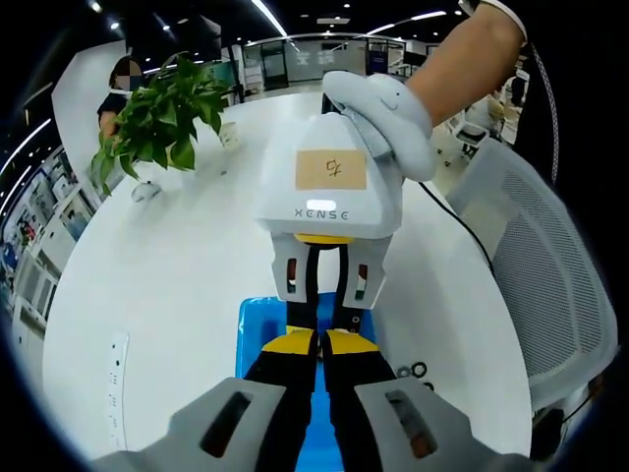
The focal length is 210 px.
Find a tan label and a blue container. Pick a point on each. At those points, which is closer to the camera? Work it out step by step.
Tan label: at (337, 169), depth ~ 7.4 cm
Blue container: at (262, 315), depth ~ 20.3 cm
Compare the depths: 7.4 < 20.3
Closer: tan label
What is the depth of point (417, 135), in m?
0.069
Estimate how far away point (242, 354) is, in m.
0.152
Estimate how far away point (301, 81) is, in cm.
465.2
